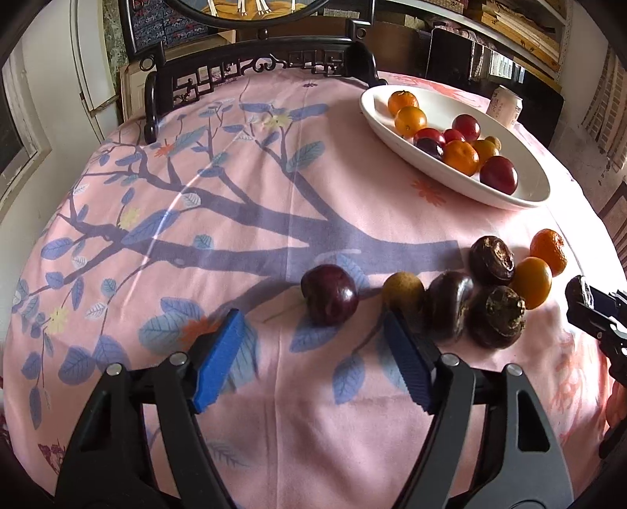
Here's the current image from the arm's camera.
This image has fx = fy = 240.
Estimate depth: the small dull yellow-brown fruit at (402, 290). Tell me briefly.
The small dull yellow-brown fruit at (402, 290) sits about 114 millimeters away.

What's the camera depth reading for the shiny dark plum at (329, 294)? Tell me briefly.
107 millimeters from the camera.

What's the distance to pixel (143, 139) from the camera position? Tell me briefly.
250 millimeters.

